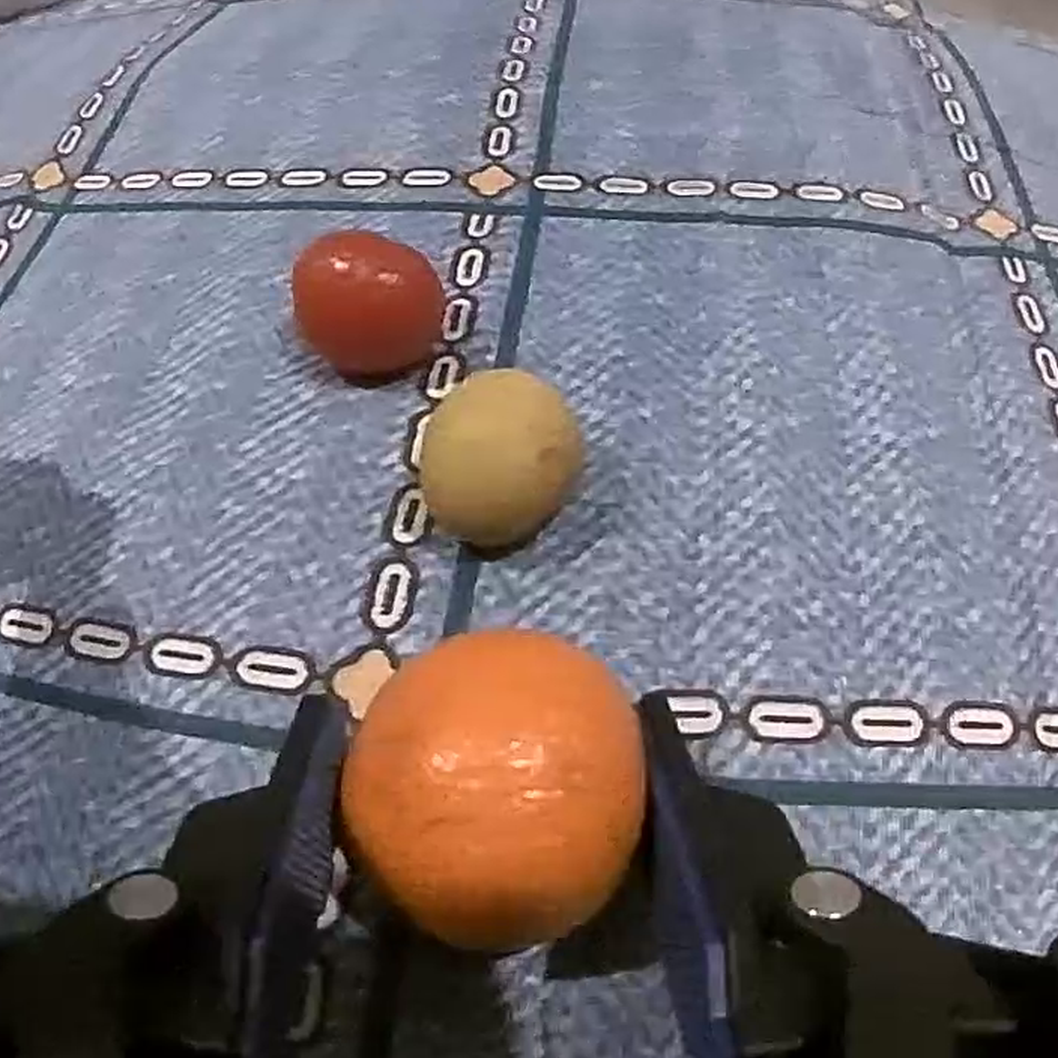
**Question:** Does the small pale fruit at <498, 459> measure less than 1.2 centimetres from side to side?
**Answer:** No

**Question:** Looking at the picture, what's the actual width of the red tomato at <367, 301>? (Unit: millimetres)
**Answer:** 29 millimetres

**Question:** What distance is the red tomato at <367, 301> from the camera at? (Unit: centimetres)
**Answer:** 16.4 centimetres

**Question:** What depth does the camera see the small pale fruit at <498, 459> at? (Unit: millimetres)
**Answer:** 139 millimetres

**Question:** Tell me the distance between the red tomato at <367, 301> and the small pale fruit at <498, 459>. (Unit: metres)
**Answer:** 0.045 metres

